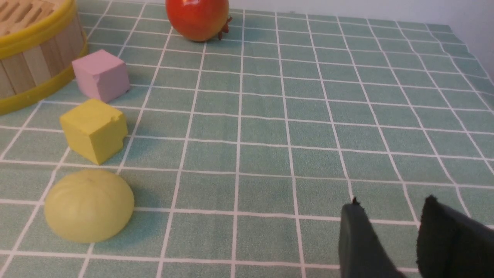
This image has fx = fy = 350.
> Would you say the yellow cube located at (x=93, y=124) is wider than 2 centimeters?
yep
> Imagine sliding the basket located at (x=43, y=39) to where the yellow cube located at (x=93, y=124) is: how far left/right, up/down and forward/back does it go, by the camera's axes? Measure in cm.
6.6 right, 8.0 down and 4.6 back
